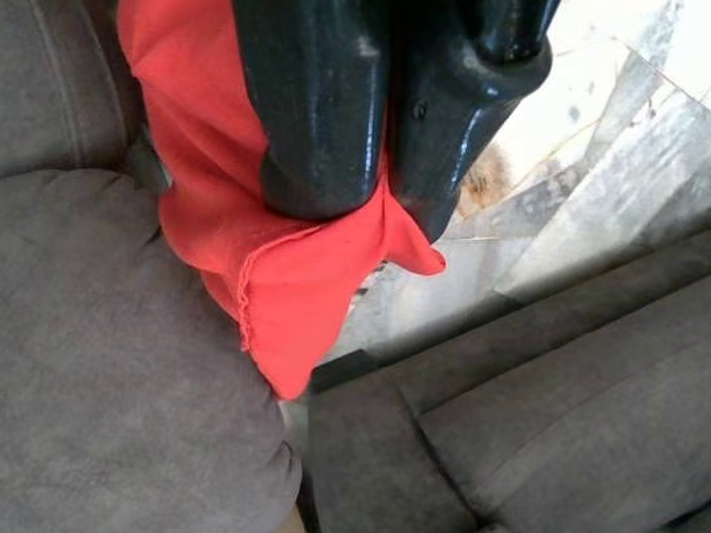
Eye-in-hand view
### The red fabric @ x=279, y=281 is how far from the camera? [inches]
Approximately 3.4 inches

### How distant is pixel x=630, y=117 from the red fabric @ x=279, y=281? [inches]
Approximately 44.7 inches

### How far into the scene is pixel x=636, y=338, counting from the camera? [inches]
Approximately 37.9 inches

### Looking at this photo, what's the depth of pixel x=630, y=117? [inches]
Approximately 40.7 inches

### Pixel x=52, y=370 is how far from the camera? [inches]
Approximately 9.3 inches

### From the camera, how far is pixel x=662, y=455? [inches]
Approximately 35.3 inches

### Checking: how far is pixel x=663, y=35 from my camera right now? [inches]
Approximately 37.3 inches

